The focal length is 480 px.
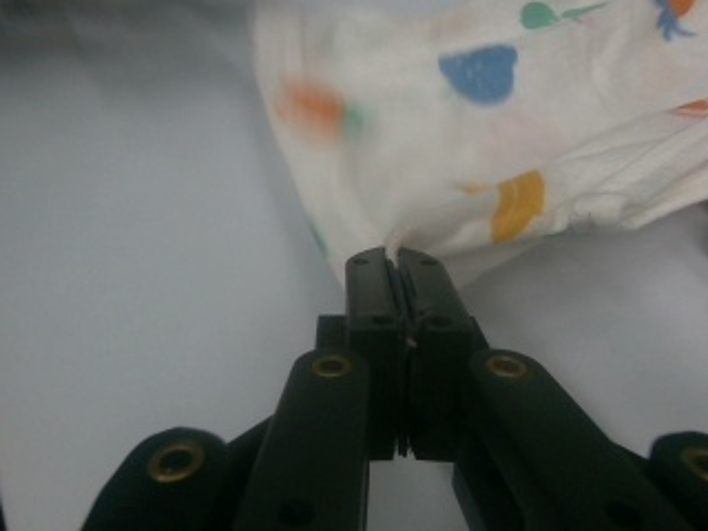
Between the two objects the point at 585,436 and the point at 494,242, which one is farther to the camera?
the point at 494,242

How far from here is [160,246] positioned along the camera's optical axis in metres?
0.16

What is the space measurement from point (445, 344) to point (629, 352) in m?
0.08

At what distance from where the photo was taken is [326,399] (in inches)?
2.56

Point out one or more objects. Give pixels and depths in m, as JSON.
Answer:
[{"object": "cloth", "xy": [450, 144], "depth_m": 0.133}]

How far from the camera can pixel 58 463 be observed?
0.415 feet

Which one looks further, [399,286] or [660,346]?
[660,346]

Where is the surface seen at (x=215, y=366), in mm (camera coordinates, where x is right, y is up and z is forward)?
(-39, -29, 136)

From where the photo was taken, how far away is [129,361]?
13.9 centimetres

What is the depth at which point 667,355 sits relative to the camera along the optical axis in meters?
0.13

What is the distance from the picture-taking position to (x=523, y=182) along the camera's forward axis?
11.6cm

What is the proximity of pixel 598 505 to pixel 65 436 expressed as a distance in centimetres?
13.4

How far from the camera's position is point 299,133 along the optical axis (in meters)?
0.13

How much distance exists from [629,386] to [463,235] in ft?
0.20

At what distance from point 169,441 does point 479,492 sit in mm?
44

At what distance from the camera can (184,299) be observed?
148 millimetres

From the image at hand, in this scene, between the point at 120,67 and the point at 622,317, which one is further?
the point at 120,67

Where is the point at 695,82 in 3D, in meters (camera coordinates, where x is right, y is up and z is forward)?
(0.109, 0.058, 0.154)
